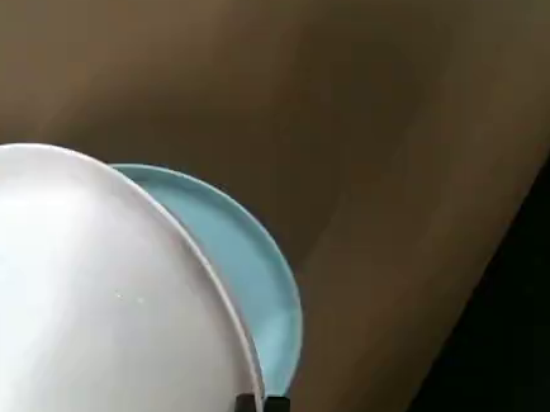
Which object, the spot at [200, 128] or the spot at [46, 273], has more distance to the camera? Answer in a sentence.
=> Of the spot at [200, 128] and the spot at [46, 273], the more distant from the viewpoint is the spot at [200, 128].
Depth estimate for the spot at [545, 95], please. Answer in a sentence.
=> Looking through the camera, the spot at [545, 95] is about 568 mm away.
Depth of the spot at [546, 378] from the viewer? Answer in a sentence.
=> Seen from the camera, the spot at [546, 378] lies at a depth of 547 mm.
